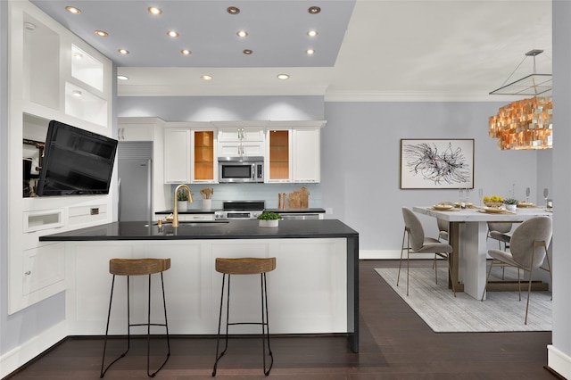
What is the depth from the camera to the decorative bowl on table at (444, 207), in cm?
430.9
